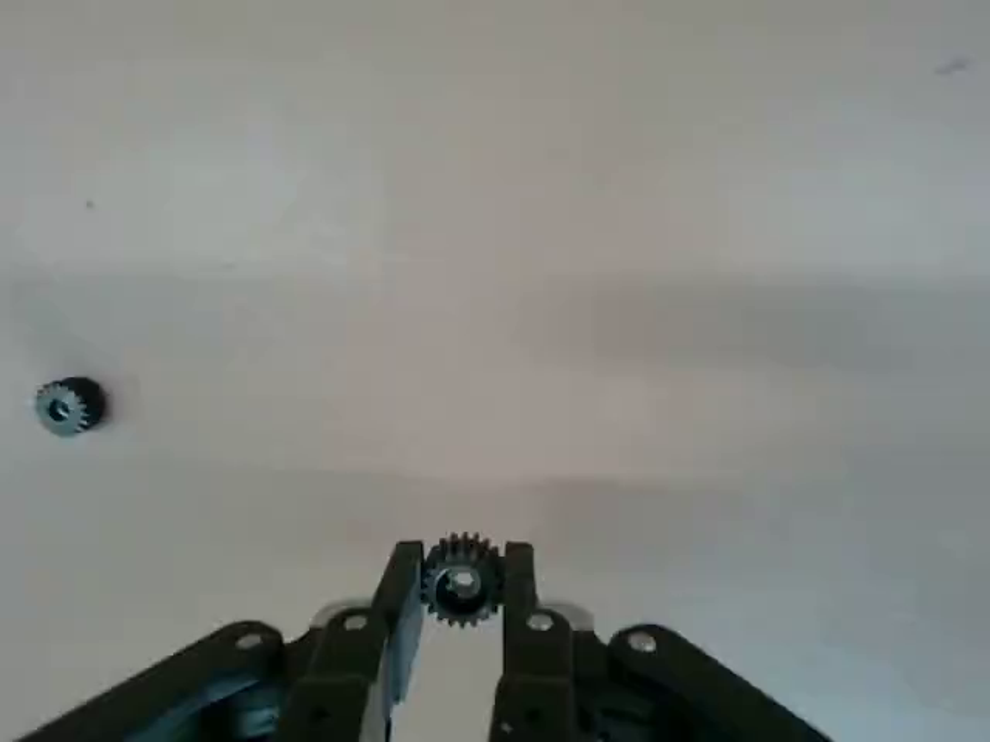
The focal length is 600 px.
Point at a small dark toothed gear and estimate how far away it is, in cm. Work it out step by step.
Location: (461, 568)
Edge pixels: (463, 534), (463, 626)
Apparent size = 626 − 534 = 92 px
Physical size ≈ 2.3 cm
Depth = focal length × physical size ÷ apparent size = 600 × 2.3 ÷ 92 = 15.0 cm
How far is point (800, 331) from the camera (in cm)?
20.9
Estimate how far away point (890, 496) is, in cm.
21.8
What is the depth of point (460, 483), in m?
0.229
